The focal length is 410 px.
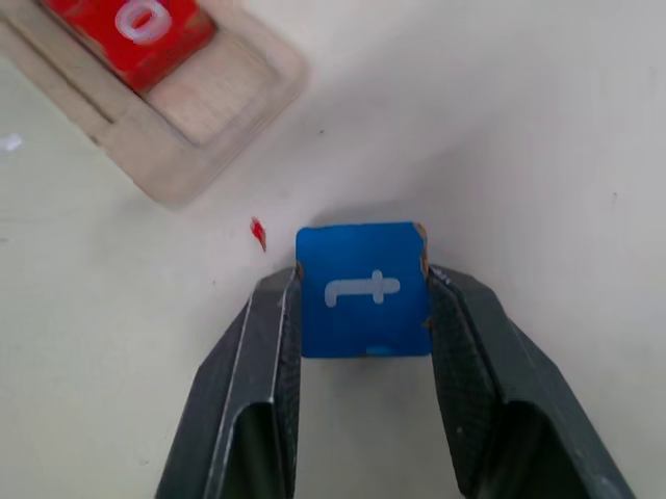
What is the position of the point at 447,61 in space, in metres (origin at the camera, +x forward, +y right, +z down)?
(0.128, 0.038, -0.059)

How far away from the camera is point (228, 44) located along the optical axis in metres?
0.13

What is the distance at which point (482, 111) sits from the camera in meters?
0.12

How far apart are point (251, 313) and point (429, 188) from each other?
69 mm

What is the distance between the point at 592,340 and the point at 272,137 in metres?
0.11

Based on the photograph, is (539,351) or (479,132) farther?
(479,132)

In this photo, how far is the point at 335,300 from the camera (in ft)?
0.32

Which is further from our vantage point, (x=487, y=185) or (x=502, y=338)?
(x=487, y=185)

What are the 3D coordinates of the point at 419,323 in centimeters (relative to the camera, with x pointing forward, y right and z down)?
(9.4, 2.1, 1.7)

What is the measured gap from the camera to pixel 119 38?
0.392 feet

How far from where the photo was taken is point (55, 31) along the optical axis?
5.15 inches

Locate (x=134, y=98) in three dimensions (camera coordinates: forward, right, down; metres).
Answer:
(0.130, -0.062, -0.048)

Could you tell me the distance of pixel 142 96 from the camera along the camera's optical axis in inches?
5.09

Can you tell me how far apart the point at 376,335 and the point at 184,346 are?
0.06 m

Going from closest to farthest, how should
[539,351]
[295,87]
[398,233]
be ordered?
[539,351] → [398,233] → [295,87]

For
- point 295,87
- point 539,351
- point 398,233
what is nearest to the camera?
point 539,351

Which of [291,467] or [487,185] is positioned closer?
[291,467]

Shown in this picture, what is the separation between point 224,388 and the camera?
62 mm

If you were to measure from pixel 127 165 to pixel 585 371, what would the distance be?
142 millimetres

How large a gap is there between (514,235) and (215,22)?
0.12 metres

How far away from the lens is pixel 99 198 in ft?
0.41

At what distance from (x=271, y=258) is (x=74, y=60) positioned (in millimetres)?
91

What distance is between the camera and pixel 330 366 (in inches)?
4.20
